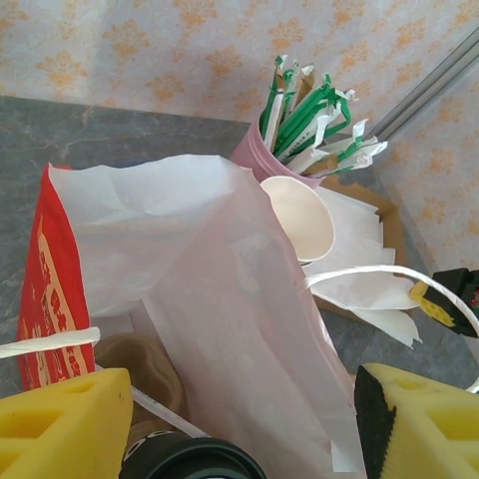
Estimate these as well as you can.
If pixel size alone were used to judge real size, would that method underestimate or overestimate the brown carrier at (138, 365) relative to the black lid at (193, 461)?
Underestimate

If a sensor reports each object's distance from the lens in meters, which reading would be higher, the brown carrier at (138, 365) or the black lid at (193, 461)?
The brown carrier

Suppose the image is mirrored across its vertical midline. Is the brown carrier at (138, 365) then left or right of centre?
Right

